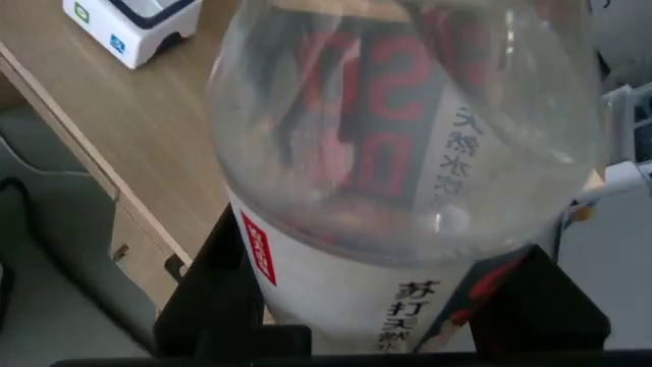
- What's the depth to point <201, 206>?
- 395 millimetres
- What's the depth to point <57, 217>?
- 849 millimetres
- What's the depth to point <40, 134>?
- 887 millimetres
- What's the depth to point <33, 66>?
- 342 millimetres
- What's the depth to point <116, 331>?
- 844 millimetres
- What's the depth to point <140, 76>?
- 404 millimetres
